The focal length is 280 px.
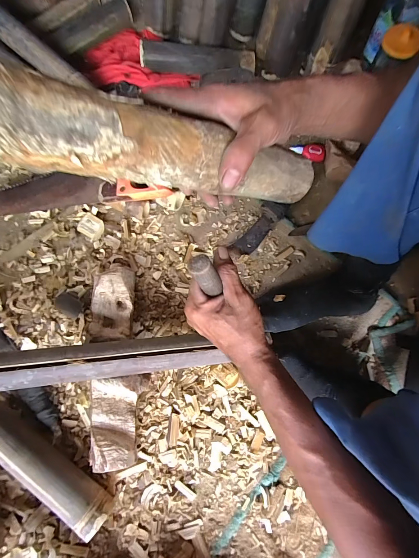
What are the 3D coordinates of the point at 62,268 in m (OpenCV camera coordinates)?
(-0.295, -0.019, 0.564)

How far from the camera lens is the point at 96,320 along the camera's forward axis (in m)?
0.505

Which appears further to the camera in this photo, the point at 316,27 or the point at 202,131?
the point at 316,27

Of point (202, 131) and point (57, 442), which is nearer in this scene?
point (202, 131)

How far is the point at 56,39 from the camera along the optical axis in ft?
2.168

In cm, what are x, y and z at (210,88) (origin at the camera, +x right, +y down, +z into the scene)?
(0.1, -16.9, 25.5)

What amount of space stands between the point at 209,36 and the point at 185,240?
19.95 inches

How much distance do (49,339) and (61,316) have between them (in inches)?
1.86

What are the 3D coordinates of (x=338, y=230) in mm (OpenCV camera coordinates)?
(163, -59, 353)

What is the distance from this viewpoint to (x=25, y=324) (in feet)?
1.744

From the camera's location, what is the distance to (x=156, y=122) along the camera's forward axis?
0.225m

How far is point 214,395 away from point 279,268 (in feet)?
0.921

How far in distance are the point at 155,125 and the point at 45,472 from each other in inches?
19.69

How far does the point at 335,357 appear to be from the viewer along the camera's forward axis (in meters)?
0.518

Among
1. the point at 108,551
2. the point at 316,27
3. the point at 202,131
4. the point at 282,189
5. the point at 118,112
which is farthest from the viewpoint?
the point at 316,27

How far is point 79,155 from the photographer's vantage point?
20.6 cm

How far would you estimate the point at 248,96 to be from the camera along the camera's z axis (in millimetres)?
255

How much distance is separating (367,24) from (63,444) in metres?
1.147

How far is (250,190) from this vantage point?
0.986 ft

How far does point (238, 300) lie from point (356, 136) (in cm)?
23.8

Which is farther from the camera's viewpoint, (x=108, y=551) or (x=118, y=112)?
(x=108, y=551)

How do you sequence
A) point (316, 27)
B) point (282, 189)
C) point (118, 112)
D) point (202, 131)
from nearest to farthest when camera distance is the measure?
1. point (118, 112)
2. point (202, 131)
3. point (282, 189)
4. point (316, 27)

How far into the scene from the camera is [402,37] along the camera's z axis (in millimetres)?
592
